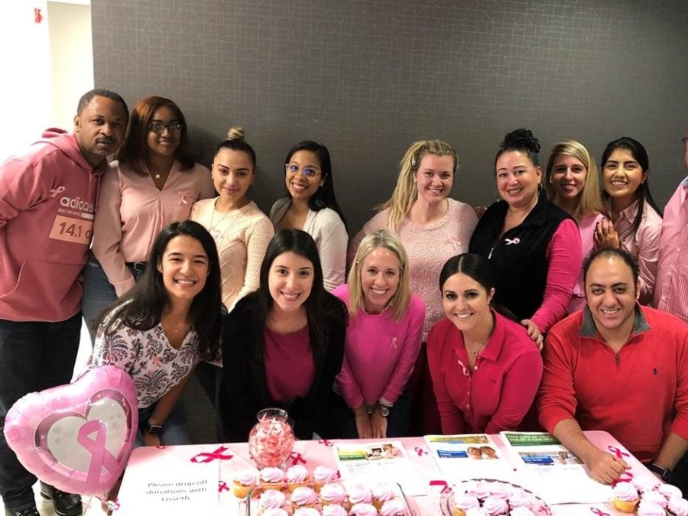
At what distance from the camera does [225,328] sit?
203 centimetres

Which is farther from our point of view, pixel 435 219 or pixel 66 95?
pixel 66 95

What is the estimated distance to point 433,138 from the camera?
2.84 metres

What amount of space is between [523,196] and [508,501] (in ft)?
4.34

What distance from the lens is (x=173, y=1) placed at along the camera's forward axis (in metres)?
2.59

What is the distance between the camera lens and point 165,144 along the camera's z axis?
247cm

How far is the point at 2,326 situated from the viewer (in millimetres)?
2244

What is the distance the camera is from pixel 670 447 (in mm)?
1863

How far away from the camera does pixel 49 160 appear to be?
7.20ft

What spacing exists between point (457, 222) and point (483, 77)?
2.78 feet

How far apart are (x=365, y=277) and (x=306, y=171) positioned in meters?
0.62

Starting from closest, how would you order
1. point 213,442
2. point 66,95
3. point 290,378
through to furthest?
point 290,378 → point 213,442 → point 66,95

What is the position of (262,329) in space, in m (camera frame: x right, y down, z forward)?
(-0.29, 0.26, 2.02)

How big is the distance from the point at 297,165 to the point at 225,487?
1427 millimetres

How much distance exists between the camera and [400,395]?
235cm

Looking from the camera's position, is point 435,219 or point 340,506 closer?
point 340,506

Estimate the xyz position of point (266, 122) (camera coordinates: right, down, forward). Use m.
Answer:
(-0.38, -0.66, 2.73)

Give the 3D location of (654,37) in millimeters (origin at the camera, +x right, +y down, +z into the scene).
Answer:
(1630, -1155, 2831)

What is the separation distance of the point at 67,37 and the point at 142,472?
16.9ft

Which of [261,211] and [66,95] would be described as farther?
[66,95]

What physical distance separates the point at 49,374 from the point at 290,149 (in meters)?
1.48

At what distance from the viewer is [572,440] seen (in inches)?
67.2

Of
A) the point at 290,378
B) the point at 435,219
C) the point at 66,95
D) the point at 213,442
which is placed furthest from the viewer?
the point at 66,95
